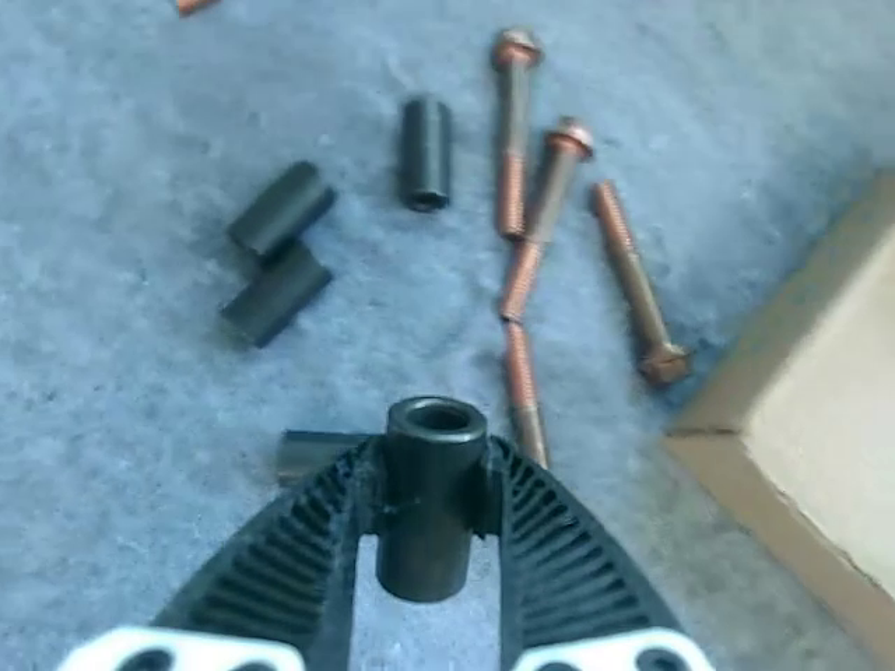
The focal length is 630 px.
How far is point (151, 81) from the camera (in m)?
0.219
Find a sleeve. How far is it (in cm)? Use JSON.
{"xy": [430, 540], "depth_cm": 11.8}
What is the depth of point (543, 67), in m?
0.241
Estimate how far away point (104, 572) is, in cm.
18.9
